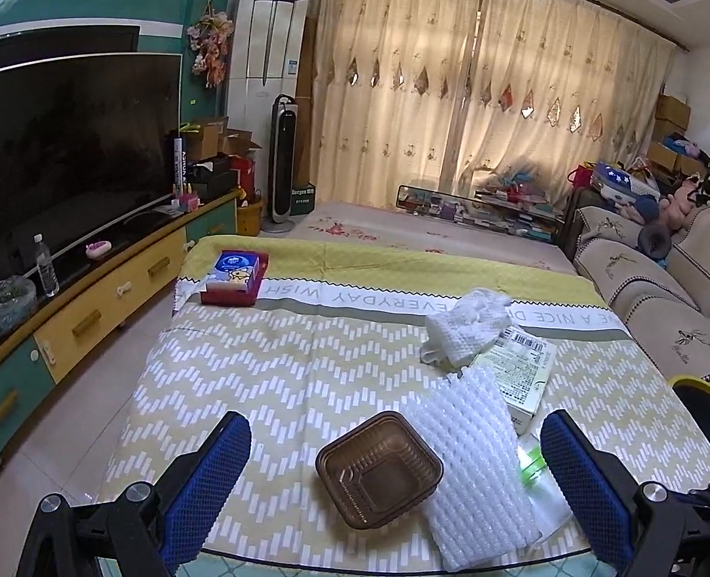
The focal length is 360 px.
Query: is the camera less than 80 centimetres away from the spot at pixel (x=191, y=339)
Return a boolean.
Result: true
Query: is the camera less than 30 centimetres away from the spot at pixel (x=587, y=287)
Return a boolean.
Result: false
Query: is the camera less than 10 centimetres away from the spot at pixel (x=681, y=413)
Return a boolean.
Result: false
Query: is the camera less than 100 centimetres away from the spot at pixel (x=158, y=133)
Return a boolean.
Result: false
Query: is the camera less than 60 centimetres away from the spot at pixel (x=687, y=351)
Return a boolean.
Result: false
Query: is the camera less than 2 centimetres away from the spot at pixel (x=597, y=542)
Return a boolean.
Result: false
